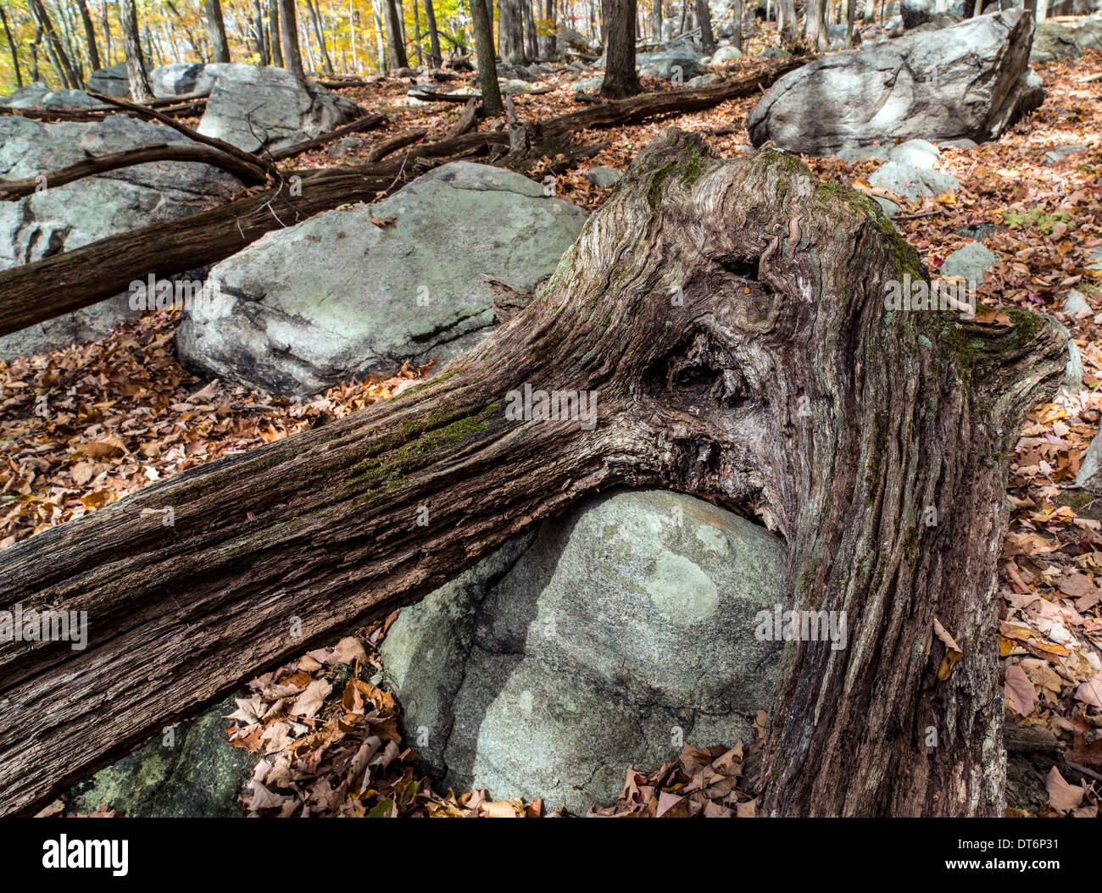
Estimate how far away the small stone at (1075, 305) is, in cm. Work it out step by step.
Edges: (1064, 300), (1092, 314)
Physical span ≈ 24.6 cm
Apparent span = √((1092 − 1064)² + (314 − 300)²) = 31 px
Focal length ≈ 620 px
Distance = focal length × physical span / apparent span = 620 × 24.6 / 31 = 492.0 cm
